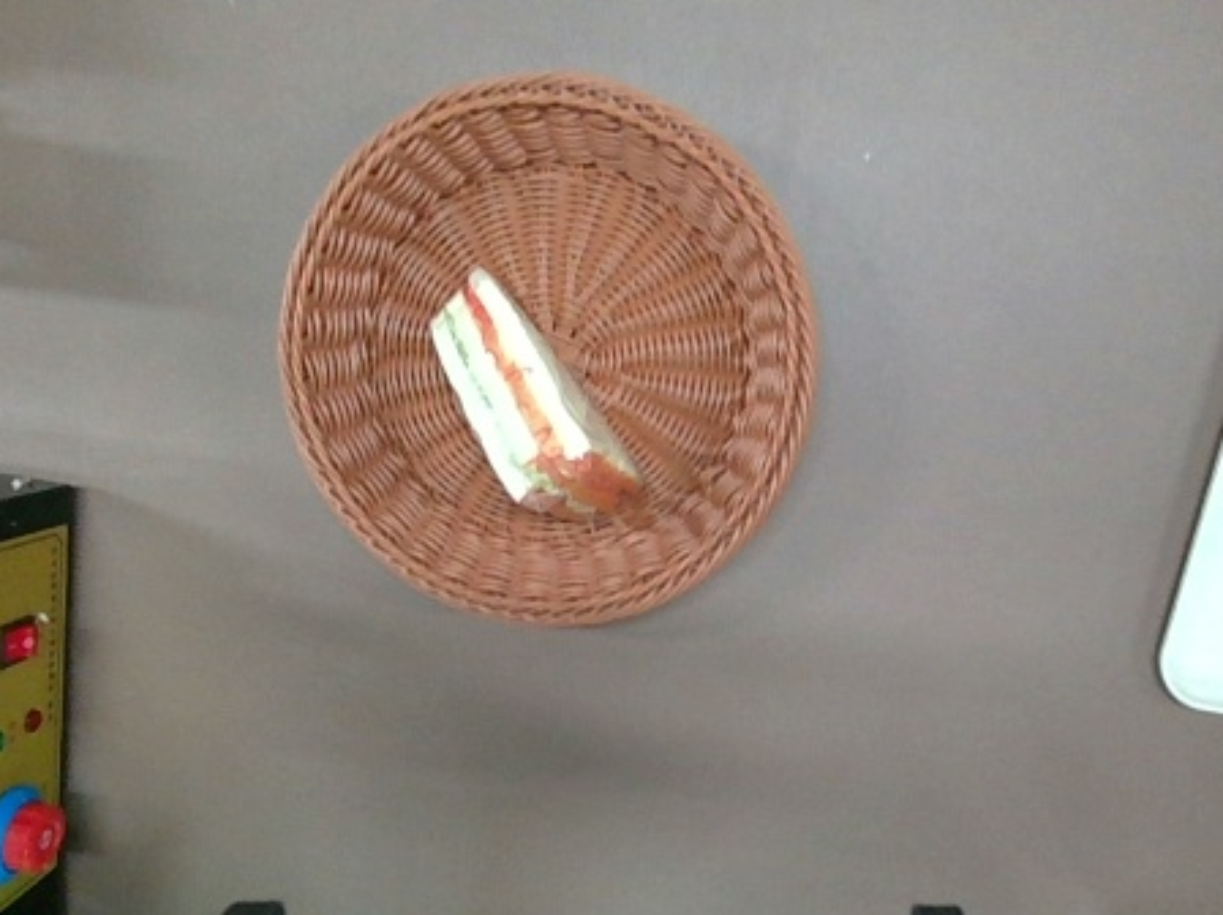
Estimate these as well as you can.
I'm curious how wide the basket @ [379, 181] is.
I'd put it at 29.2 centimeters.
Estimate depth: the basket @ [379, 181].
About 56.5 centimeters.
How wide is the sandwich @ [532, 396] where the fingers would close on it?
Roughly 5.6 centimeters.
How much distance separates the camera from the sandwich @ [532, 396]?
Depth: 53.0 centimeters.
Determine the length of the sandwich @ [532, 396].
Looks like 14.4 centimeters.
